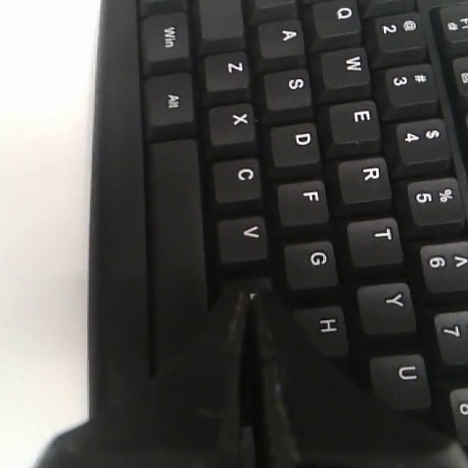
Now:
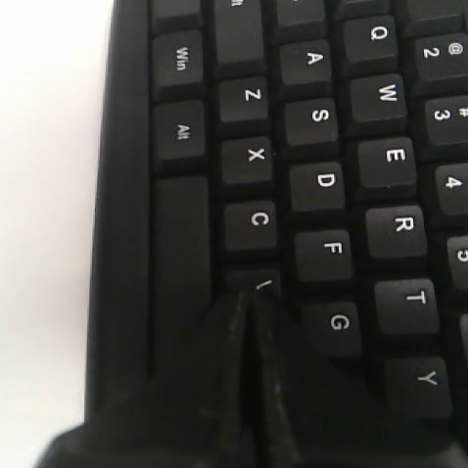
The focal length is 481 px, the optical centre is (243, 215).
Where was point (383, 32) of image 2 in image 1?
[347, 13]
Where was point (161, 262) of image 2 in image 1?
[157, 217]
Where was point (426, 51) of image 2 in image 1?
[385, 28]
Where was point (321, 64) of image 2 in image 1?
[295, 40]
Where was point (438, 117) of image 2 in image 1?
[396, 83]
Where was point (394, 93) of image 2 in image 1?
[358, 64]
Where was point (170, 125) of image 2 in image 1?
[161, 95]
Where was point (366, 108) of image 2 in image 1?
[335, 76]
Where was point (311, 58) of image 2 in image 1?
[286, 35]
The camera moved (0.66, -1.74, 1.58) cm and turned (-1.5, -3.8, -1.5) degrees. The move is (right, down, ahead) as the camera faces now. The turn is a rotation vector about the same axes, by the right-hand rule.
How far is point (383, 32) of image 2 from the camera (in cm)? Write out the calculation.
Same point in image 1: (347, 13)
Lens distortion: small
With the camera's turn undone = (347, 13) rotated by (1.5, 3.8, 1.5) degrees = (388, -2)
Shift in y = -2 - 32 = -34 px
Pixels from centre = -2 - 215 = -217 px
Depth = (focal length * move down - pixels from centre * move ahead) / shift = (481 * (-1.74) - (-217) * 1.58) / (-34) = (-836.94 - (-342.86)) / (-34) = -494.08 / (-34) = 14.5 cm
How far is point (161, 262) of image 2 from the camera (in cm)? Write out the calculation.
Same point in image 1: (157, 217)
Lens distortion: small
With the camera's turn undone = (157, 217) rotated by (1.5, 3.8, 1.5) degrees = (190, 203)
Shift in y = 203 - 262 = -59 px
Pixels from centre = 203 - 215 = -12 px
Depth = (focal length * move down - pixels from centre * move ahead) / shift = (481 * (-1.74) - (-12) * 1.58) / (-59) = (-836.94 - (-18.96)) / (-59) = -817.98 / (-59) = 13.9 cm
